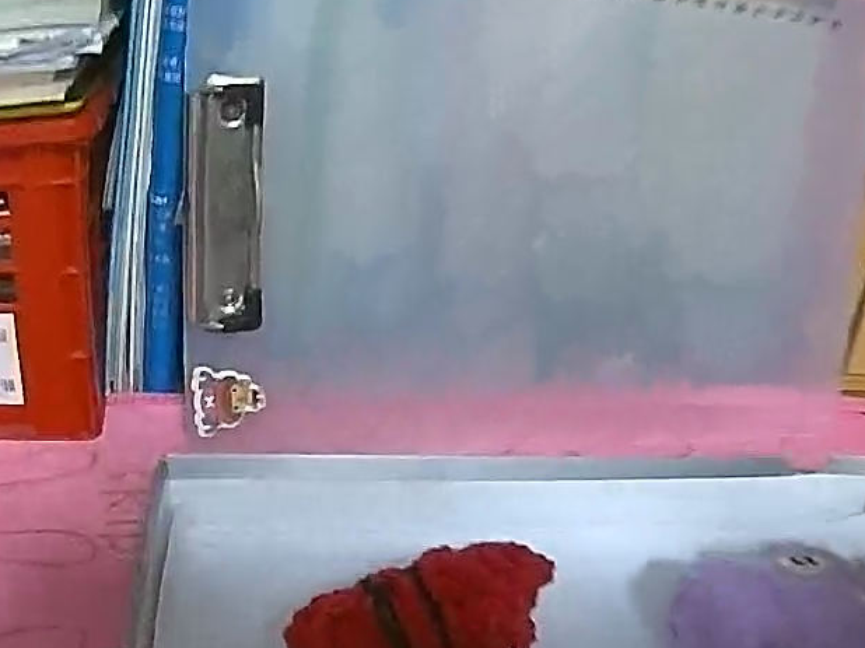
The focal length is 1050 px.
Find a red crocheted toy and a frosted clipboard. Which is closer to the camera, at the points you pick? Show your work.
Red crocheted toy: pixel (417, 634), depth ~ 30.4 cm
Frosted clipboard: pixel (538, 177), depth ~ 43.9 cm
Depths: 30.4 < 43.9
Closer to the camera: red crocheted toy
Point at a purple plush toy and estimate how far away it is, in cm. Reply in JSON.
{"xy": [776, 617], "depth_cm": 33.7}
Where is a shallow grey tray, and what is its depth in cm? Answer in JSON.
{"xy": [524, 477], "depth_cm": 39.8}
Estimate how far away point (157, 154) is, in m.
0.41
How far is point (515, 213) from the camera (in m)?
0.44
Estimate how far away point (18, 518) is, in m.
0.38
